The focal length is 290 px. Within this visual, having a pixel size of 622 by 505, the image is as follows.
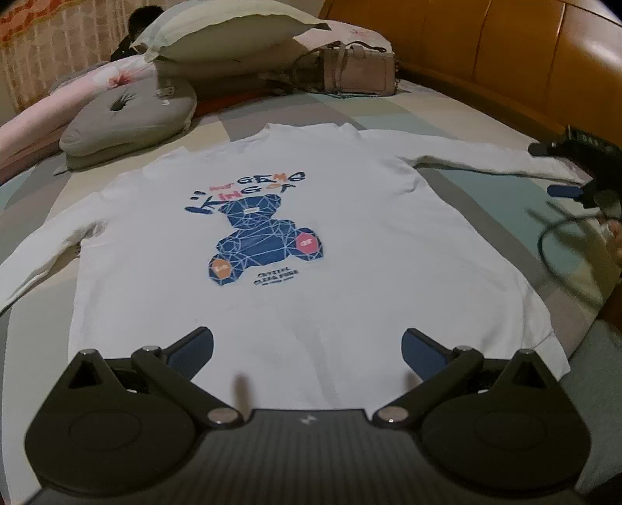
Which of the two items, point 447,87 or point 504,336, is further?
point 447,87

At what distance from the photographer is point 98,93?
0.51 metres

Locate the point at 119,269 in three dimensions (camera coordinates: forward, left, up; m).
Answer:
(0.243, 0.187, -0.008)

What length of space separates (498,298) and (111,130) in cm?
63.6

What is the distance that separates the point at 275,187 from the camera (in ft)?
1.08

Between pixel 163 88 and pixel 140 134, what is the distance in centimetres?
18.3

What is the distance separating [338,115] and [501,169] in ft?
1.10

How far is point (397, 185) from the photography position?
32.9 cm

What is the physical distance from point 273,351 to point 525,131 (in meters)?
0.82

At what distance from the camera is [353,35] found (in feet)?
2.45

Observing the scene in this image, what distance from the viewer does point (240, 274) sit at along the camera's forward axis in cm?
23.7

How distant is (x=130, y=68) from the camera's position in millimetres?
531

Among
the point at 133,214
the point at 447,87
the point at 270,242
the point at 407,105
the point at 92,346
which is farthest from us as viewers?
the point at 447,87

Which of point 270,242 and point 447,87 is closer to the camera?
point 270,242

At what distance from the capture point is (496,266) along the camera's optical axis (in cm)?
23.7

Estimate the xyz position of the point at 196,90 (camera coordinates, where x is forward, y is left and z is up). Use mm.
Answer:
(631, 298, 452)

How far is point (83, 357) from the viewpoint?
71mm

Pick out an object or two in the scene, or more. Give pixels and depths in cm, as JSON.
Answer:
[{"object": "bag", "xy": [350, 70], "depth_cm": 64.5}, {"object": "bed", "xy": [466, 113], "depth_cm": 62.5}]
